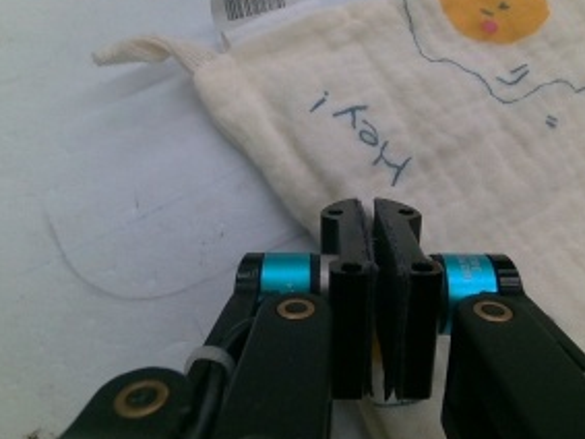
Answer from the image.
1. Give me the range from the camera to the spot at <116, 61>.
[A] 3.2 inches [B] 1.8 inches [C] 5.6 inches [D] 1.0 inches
C
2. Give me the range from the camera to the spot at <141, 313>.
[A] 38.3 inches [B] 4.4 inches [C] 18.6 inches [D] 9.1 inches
B
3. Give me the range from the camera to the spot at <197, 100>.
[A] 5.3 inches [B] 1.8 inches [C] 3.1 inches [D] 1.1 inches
A
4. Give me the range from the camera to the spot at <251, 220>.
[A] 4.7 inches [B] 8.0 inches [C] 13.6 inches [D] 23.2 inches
A
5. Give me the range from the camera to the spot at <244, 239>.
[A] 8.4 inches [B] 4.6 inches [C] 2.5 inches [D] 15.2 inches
B
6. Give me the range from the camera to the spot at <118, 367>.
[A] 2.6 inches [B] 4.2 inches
B
